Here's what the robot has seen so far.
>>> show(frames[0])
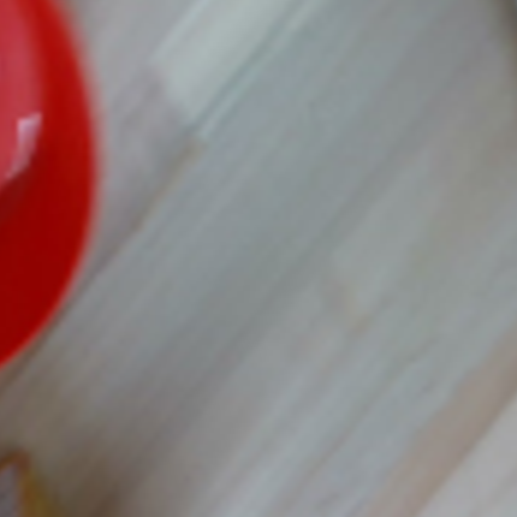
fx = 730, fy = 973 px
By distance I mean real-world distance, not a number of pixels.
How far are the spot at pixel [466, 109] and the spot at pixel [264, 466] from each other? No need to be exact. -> The vector from the spot at pixel [466, 109] to the spot at pixel [264, 466] has a length of 16 centimeters.
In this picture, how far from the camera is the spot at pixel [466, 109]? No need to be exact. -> The spot at pixel [466, 109] appears at a camera distance of 33 centimeters.
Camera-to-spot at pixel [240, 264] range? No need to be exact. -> The spot at pixel [240, 264] sits 32 centimeters from the camera.
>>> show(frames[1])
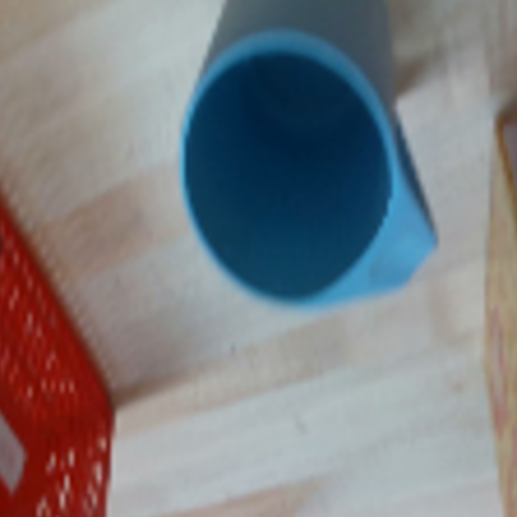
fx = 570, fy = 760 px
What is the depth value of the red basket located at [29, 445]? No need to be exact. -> From where the picture was taken, the red basket located at [29, 445] is about 33 centimeters away.
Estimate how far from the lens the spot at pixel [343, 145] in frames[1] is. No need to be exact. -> Seen from the camera, the spot at pixel [343, 145] in frames[1] lies at a depth of 28 centimeters.
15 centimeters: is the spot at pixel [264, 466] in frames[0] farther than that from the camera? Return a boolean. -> true
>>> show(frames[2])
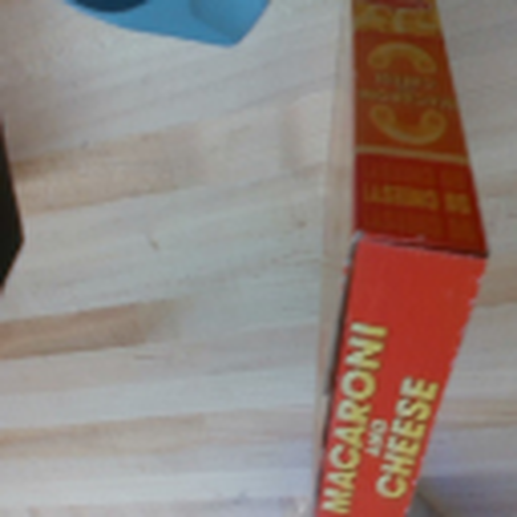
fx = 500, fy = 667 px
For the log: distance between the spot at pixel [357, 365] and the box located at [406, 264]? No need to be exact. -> From the spot at pixel [357, 365] to the box located at [406, 264] it is 3 centimeters.
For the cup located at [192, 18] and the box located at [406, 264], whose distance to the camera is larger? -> As for the cup located at [192, 18] and the box located at [406, 264], the farther away is the cup.
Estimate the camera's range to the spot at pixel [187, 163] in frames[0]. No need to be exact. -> From the lens, the spot at pixel [187, 163] in frames[0] is about 30 centimeters away.
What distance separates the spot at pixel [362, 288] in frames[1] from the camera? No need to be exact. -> From where the picture was taken, the spot at pixel [362, 288] in frames[1] is about 23 centimeters away.
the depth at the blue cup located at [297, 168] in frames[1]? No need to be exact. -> The blue cup located at [297, 168] in frames[1] sits 27 centimeters from the camera.
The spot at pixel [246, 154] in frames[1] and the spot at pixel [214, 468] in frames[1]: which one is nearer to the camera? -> From the camera's viewpoint, the closer of the spot at pixel [246, 154] in frames[1] and the spot at pixel [214, 468] in frames[1] is the spot at pixel [246, 154] in frames[1].
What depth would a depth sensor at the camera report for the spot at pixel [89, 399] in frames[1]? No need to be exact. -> The z-distance from the camera to the spot at pixel [89, 399] in frames[1] is 38 centimeters.
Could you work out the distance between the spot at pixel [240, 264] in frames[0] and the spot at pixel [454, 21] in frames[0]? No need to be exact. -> Measured in 3D, the distance from the spot at pixel [240, 264] in frames[0] to the spot at pixel [454, 21] in frames[0] is 12 centimeters.
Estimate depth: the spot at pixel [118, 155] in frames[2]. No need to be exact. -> The camera sees the spot at pixel [118, 155] in frames[2] at a depth of 32 centimeters.
